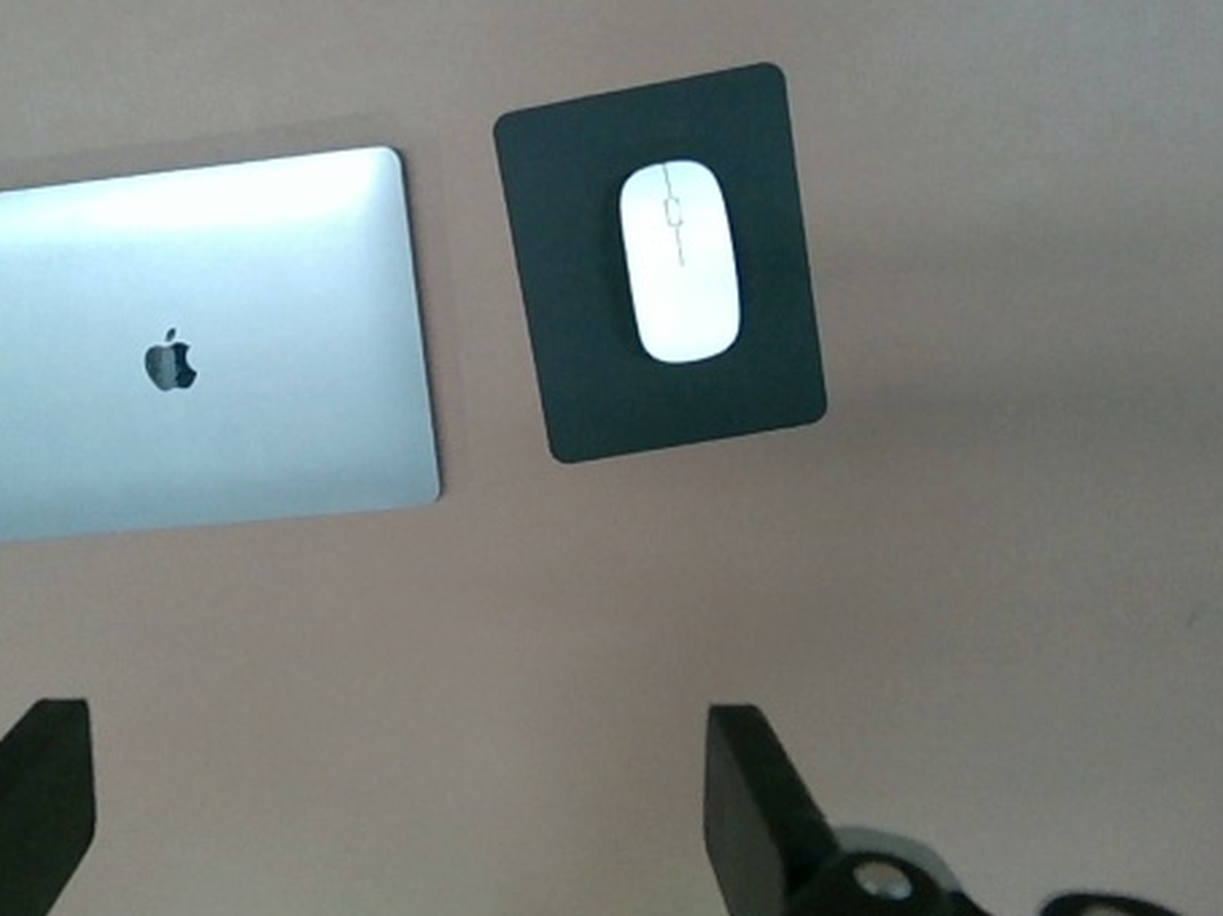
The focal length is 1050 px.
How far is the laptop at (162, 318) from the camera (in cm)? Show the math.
Physical size ≈ 21.1 cm
Opposite edges: (145, 176), (187, 524)
Size in the image = sqrt((187 - 145)^2 + (524 - 176)^2) = 351 px
Distance = focal length * physical size / size in the image = 1050 * 21.1 / 351 = 63.1 cm
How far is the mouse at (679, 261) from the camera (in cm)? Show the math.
Physical size ≈ 11.1 cm
Opposite edges: (663, 162), (696, 358)
Size in the image = sqrt((696 - 663)^2 + (358 - 162)^2) = 199 px
Distance = focal length * physical size / size in the image = 1050 * 11.1 / 199 = 58.6 cm
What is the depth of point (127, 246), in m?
0.610
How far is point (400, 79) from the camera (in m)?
0.592
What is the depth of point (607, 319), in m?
0.611
